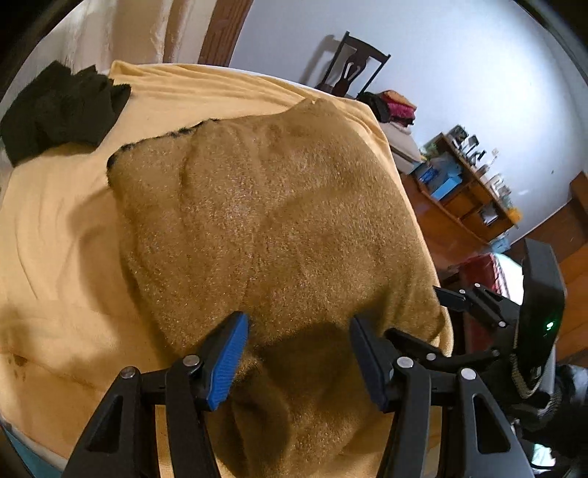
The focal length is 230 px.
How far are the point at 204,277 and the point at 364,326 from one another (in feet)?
0.288

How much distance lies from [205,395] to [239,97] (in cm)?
46.5

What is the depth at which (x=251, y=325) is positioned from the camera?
118mm

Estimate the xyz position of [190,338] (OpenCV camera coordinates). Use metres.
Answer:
(-0.056, 0.047, 0.108)

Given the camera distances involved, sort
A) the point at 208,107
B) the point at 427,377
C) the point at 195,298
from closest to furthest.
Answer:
the point at 427,377 < the point at 195,298 < the point at 208,107

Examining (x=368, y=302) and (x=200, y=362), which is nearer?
(x=200, y=362)

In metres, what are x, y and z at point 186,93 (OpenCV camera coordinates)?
(-0.202, -0.297, 0.314)

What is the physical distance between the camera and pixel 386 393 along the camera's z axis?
0.204ft

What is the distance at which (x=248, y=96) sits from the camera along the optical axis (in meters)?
0.364

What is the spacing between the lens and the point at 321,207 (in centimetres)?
13.7

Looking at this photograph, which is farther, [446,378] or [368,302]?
[368,302]

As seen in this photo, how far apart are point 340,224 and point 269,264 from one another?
4.9cm

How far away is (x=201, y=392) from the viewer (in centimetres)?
6.0

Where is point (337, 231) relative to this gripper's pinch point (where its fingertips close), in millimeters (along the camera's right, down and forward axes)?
(27, -47, 4)

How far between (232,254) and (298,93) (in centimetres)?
43.5

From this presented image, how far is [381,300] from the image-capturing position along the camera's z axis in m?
0.130

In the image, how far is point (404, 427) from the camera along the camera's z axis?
1.68 inches

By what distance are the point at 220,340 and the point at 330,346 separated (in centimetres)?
6.3

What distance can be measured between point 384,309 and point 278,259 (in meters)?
0.073

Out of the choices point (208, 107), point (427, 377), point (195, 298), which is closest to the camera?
point (427, 377)

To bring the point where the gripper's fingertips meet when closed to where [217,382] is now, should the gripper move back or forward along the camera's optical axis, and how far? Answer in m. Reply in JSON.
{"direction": "back", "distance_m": 0.062}

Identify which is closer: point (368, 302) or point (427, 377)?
point (427, 377)

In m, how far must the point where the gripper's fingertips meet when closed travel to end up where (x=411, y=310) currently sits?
0.077

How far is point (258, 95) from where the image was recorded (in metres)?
0.371

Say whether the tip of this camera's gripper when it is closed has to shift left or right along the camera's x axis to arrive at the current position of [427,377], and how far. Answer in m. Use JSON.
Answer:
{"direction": "right", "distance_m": 0.047}

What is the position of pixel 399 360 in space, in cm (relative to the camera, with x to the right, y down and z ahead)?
(4.0, 4.2, 7.3)

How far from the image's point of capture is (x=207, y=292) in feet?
0.385
